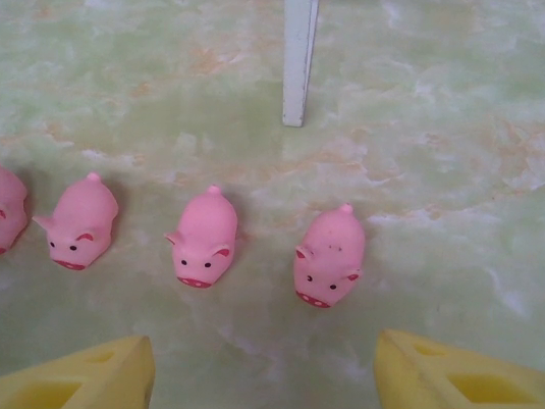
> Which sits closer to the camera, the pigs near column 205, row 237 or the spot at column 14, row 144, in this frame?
The pigs near column 205, row 237.
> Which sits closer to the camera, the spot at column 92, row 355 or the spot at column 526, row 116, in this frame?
The spot at column 92, row 355.
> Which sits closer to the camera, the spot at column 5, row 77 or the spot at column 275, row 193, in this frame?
The spot at column 275, row 193.
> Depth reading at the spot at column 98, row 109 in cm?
25.8 cm.
